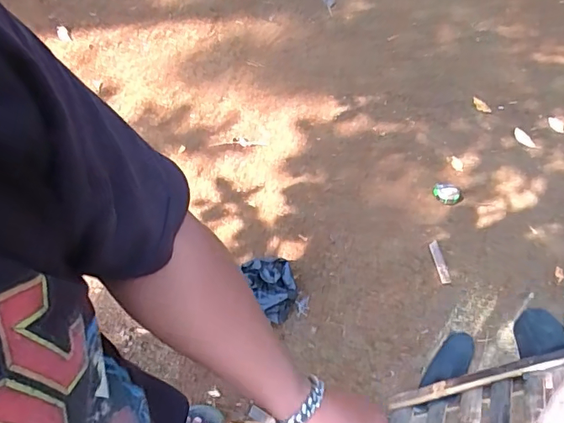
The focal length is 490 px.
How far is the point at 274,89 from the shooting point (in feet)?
6.172

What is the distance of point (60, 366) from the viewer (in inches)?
8.69

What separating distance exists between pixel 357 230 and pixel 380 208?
0.112 m

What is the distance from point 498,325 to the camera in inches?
53.30

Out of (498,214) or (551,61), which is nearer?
(498,214)

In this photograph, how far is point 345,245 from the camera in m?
1.497

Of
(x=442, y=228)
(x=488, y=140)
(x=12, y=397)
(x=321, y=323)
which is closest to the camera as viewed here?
(x=12, y=397)

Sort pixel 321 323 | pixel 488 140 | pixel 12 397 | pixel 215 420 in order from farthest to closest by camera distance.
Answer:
pixel 488 140 > pixel 321 323 > pixel 215 420 > pixel 12 397

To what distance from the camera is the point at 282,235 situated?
153.5cm

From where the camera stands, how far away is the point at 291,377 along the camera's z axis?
43.5 cm

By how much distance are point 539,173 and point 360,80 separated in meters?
0.740

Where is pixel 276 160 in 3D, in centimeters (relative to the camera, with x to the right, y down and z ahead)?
(-1.8, -17.6, 168.6)

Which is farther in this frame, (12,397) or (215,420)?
(215,420)

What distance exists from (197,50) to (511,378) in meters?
1.744

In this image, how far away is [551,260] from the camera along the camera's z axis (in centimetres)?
148.6

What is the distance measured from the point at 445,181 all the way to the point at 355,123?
1.269 feet

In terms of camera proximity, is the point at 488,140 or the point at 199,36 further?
the point at 199,36

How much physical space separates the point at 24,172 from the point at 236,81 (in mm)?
1743

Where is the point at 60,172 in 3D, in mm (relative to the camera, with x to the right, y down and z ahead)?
(-101, -18, 230)

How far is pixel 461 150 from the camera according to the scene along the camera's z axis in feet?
5.584

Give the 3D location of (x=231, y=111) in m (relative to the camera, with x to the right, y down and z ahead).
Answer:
(-0.182, -0.366, 1.808)

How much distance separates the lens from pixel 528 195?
161.2 cm

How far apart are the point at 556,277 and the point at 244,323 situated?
136.5 centimetres
